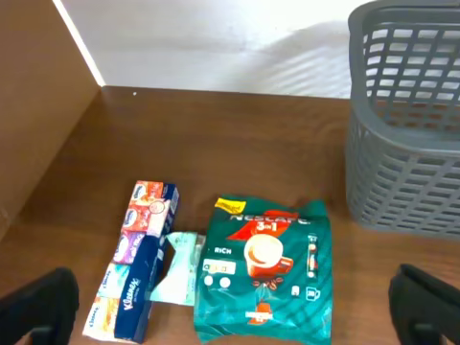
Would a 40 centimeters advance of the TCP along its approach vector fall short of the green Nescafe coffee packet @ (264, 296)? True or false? False
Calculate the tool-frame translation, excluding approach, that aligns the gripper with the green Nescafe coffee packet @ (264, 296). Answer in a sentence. It's 3.3 centimeters right and 27.8 centimeters down in the gripper's frame.
